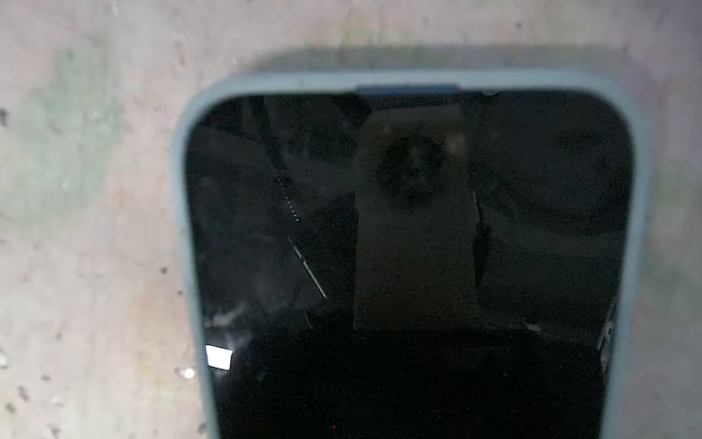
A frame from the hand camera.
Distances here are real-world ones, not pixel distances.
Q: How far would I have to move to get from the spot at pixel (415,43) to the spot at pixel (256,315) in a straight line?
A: 5.1 cm.
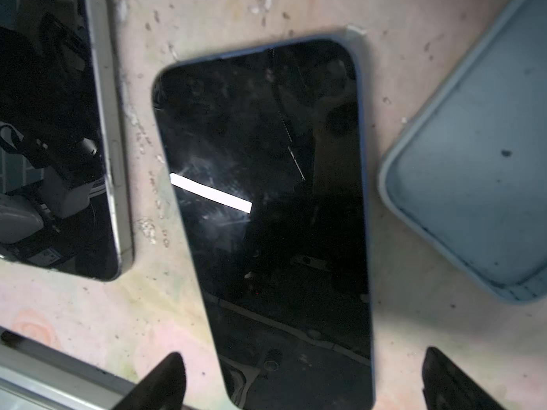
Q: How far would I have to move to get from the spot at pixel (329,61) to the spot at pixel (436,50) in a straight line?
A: 3.5 cm.
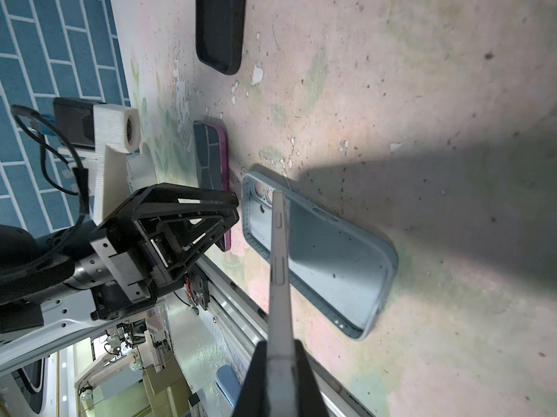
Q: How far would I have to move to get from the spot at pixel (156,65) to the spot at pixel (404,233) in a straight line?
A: 42.1 cm.
